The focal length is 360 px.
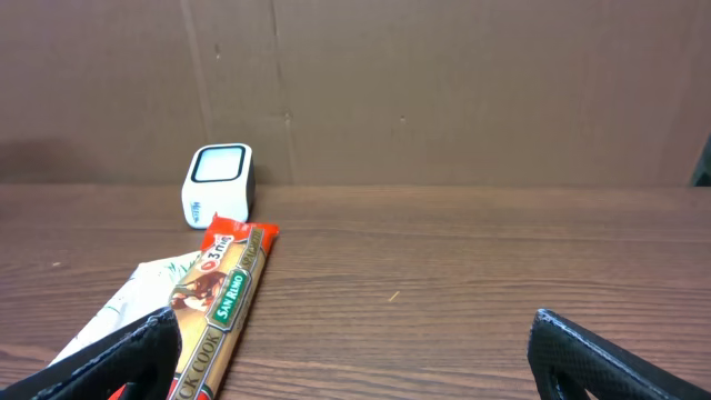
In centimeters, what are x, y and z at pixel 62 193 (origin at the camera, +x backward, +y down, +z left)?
(-66.2, -0.9, 53.7)

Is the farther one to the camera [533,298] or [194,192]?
[194,192]

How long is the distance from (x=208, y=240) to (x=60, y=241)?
0.262 meters

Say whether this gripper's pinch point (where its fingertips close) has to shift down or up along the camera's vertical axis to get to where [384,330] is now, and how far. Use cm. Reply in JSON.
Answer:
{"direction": "down", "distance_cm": 9.0}

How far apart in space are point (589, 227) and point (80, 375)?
22.64 inches

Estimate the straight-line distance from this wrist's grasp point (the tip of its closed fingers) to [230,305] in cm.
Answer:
26.1

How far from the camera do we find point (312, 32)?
0.552m

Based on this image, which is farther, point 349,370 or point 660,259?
point 660,259

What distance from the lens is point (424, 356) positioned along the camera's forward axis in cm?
31.2

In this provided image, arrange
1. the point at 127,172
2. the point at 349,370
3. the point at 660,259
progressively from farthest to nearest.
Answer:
the point at 127,172 → the point at 660,259 → the point at 349,370

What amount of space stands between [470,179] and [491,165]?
0.140 ft

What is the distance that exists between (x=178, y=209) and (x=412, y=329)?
434 mm

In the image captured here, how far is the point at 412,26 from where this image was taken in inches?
21.07

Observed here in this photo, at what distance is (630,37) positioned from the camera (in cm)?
51.5

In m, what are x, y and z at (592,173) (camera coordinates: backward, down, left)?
(-0.612, -0.042, -0.412)

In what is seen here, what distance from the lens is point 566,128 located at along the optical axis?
1.910 feet

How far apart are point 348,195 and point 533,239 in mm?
290

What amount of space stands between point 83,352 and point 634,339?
409 mm

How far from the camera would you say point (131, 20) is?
56.8 centimetres

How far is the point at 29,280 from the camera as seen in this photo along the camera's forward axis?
1.391ft

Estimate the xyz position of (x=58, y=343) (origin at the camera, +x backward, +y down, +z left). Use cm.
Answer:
(-33.6, 13.7, 27.7)

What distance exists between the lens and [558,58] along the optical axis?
1.760 feet

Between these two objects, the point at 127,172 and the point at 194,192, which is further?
the point at 127,172

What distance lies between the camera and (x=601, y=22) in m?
0.510

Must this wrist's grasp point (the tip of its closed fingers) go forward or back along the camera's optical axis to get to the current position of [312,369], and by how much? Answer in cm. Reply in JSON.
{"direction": "forward", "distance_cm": 20.8}

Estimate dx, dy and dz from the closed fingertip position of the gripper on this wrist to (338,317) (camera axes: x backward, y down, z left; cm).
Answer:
(-26.2, 8.3, 1.4)

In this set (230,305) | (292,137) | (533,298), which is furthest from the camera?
(292,137)
